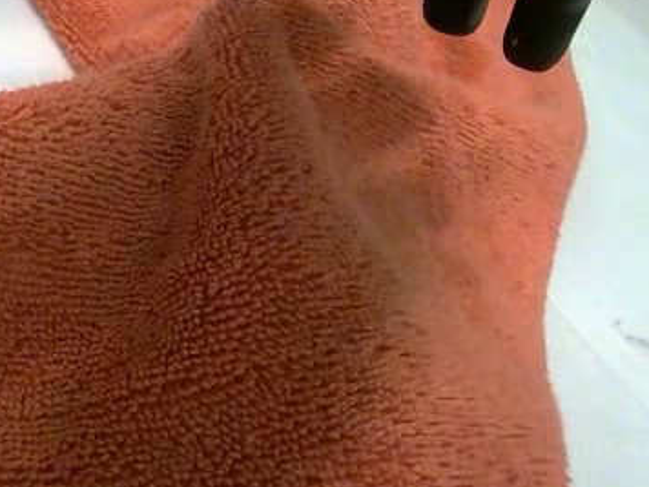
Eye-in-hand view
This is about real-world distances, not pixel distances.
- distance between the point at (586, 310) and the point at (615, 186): 10.5 cm
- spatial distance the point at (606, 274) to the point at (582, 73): 19.0 cm
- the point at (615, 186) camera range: 34.8 cm
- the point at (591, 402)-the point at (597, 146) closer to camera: the point at (591, 402)
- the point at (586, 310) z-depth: 26.6 cm
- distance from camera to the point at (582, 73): 43.7 cm
